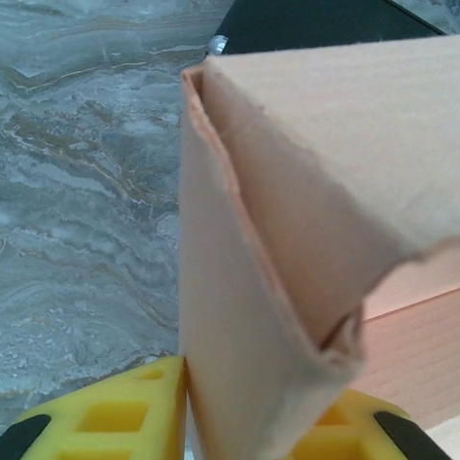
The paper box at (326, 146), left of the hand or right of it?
It's right for the paper box at (326, 146).
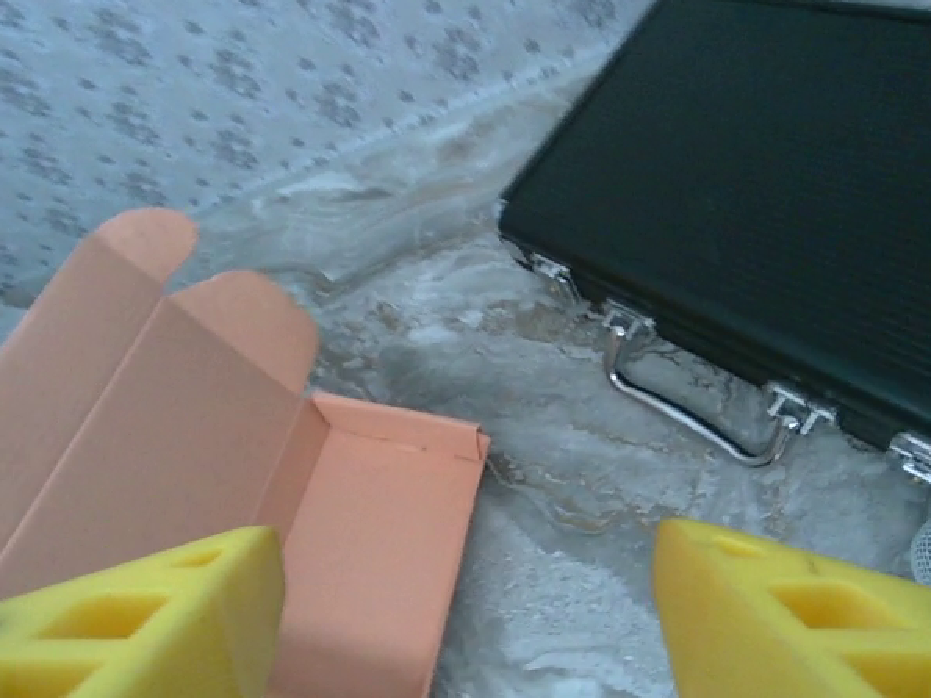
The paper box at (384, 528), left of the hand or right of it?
It's left for the paper box at (384, 528).
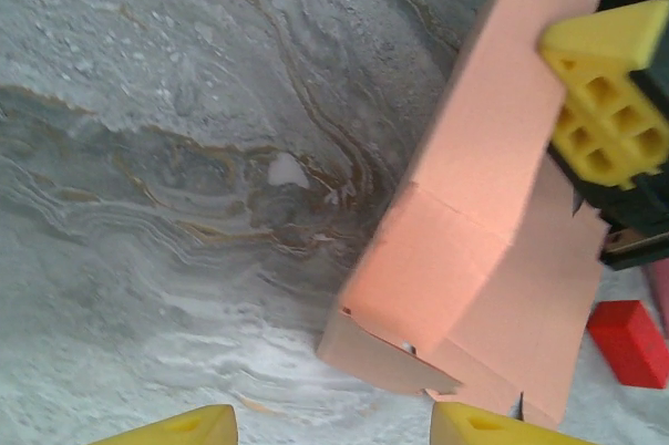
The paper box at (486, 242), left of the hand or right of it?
It's right for the paper box at (486, 242).
